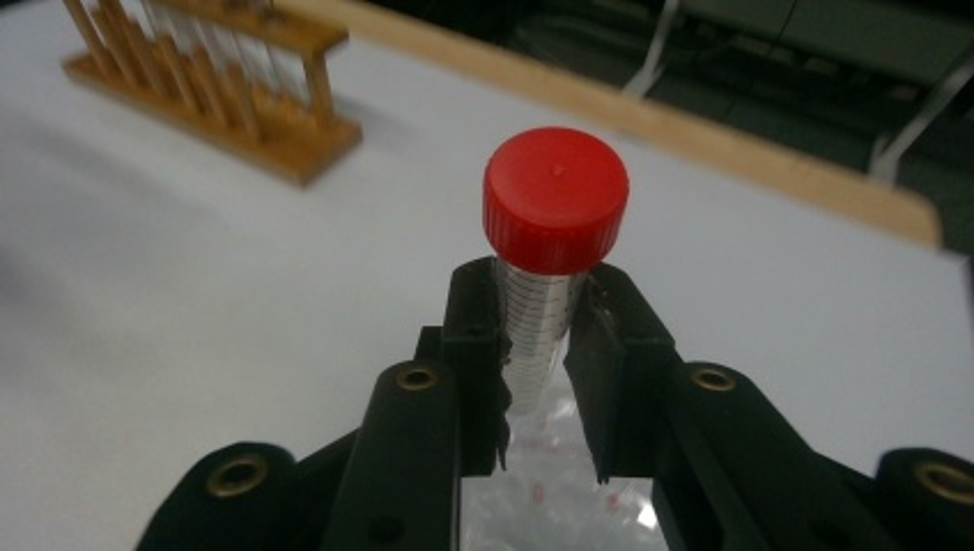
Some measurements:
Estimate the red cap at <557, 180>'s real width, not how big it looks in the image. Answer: about 1.6 cm
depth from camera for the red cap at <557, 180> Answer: about 5.8 cm
